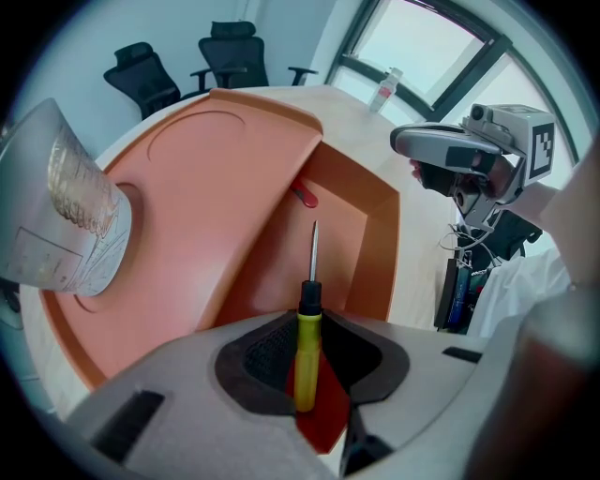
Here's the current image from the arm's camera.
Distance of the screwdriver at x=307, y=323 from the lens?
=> About 0.094 m from the camera.
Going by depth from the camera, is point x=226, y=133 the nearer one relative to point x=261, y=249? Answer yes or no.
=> yes
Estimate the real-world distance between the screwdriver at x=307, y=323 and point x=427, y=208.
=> I get 0.349 m.
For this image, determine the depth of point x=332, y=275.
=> Point x=332, y=275 sits about 0.139 m away.
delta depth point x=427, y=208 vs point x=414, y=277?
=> 0.081 m farther.
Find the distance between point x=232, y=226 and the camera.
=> Maybe 0.063 m.
